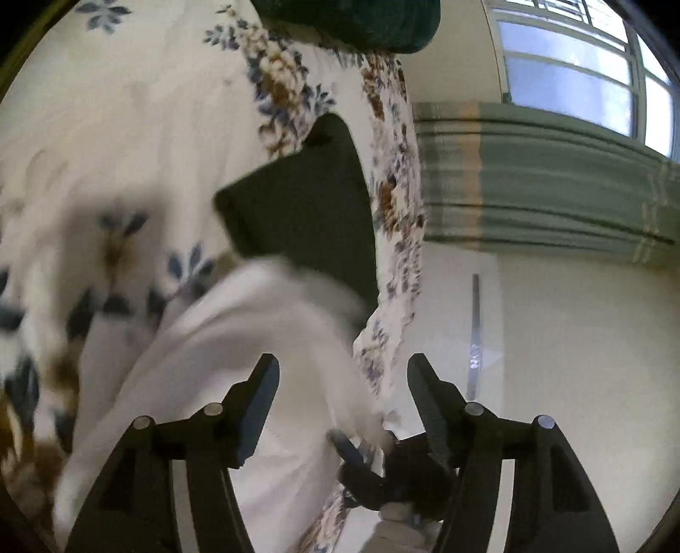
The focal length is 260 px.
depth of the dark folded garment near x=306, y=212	11in
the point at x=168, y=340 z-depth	6in
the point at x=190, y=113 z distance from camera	6in
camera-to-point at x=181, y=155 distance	6in
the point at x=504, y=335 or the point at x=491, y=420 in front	the point at x=491, y=420
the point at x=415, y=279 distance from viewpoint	40in
